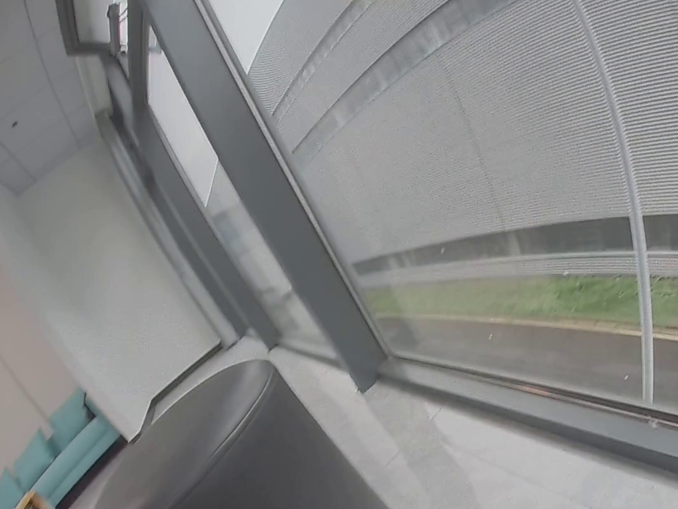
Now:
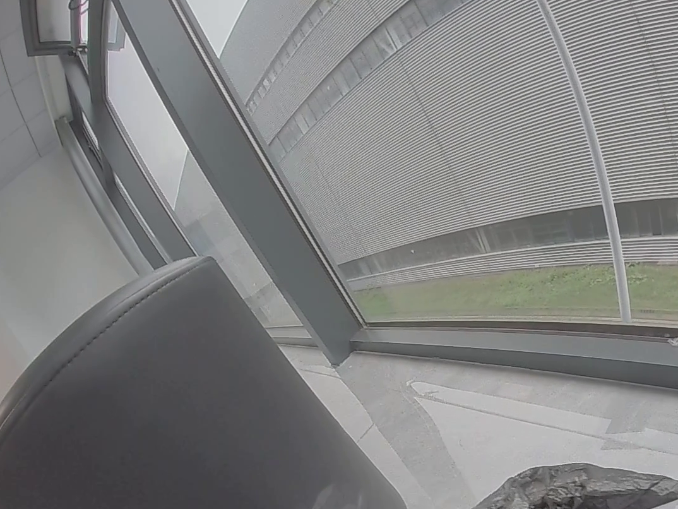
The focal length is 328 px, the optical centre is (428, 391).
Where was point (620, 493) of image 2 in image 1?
out of view
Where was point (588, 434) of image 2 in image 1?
[567, 497]
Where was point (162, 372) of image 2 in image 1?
[256, 486]
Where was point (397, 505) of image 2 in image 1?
out of view
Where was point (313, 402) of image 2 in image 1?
[349, 479]
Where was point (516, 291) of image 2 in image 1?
[524, 358]
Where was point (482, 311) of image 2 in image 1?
[494, 367]
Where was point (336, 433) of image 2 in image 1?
[365, 499]
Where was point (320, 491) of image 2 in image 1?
out of view
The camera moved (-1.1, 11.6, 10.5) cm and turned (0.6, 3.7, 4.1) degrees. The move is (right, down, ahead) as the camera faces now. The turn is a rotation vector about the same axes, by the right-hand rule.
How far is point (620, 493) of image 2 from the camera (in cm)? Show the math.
Match in image 1: out of view, so can't triangulate
Depth ≈ 15.5 cm
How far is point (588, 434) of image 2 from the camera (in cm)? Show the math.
Match in image 1: (567, 497)
Lens distortion: too large to triangulate
Depth ≈ 46.5 cm
